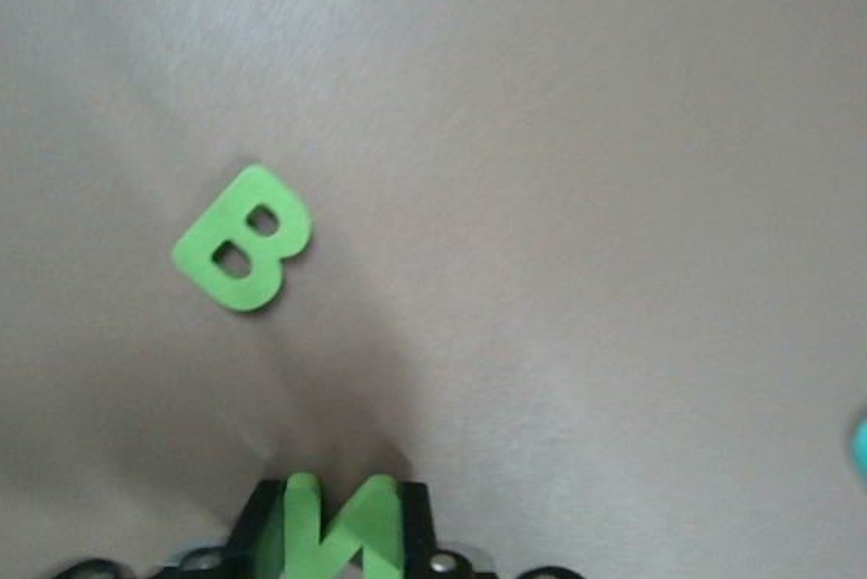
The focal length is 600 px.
[request] check: width of the green letter seen at (258, 189) < 50 millimeters?
A. Yes B. No
[reply] A.
[request] how far away is the green letter seen at (258, 189) from the camera in this shot
A. 138 millimeters B. 255 millimeters
[reply] A.
